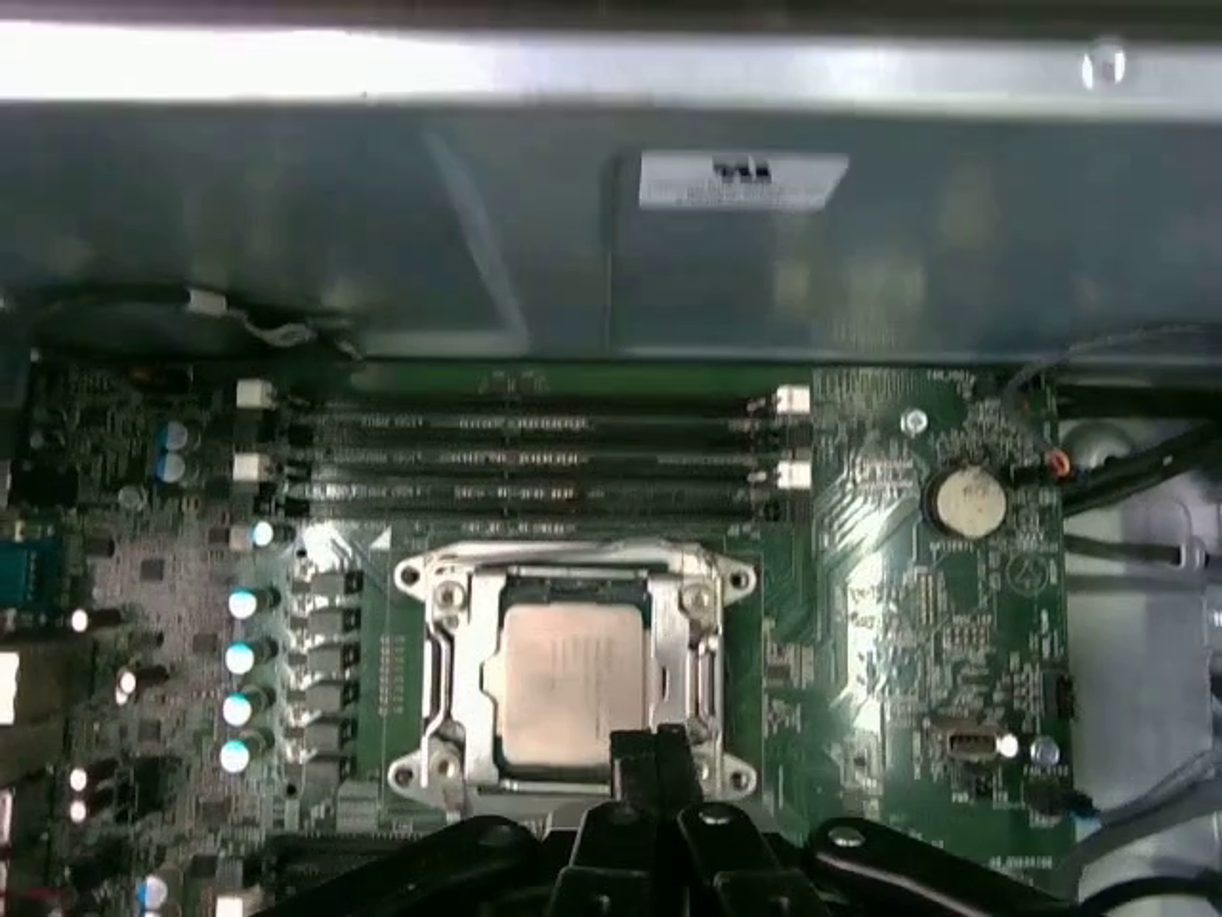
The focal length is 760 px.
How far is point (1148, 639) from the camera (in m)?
0.23
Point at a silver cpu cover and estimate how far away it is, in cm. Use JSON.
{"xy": [531, 679], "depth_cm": 20.6}
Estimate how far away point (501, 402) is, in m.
0.22
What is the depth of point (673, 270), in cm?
15.3
